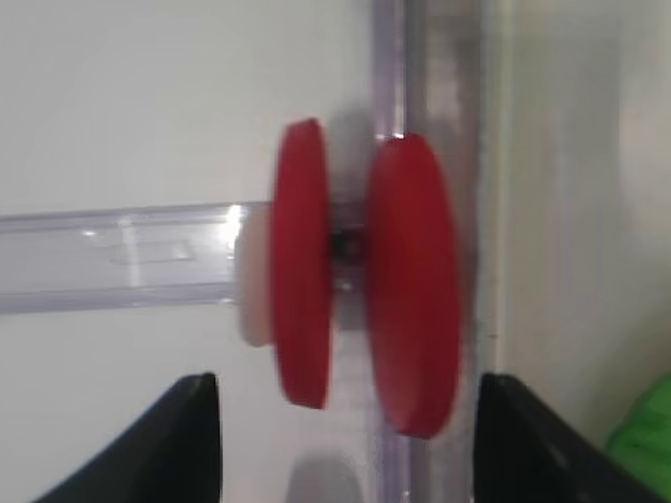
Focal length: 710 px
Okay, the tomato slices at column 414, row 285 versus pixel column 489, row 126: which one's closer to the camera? Looks like the tomato slices at column 414, row 285.
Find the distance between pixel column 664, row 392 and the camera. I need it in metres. Looks like 0.223 metres.
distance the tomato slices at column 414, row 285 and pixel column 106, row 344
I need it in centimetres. That's roughly 13.6 centimetres.
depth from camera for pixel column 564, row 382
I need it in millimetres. Roughly 247 millimetres.
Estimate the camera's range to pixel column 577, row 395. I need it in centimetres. It's 24.8 centimetres away.
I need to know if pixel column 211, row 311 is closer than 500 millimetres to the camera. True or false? True
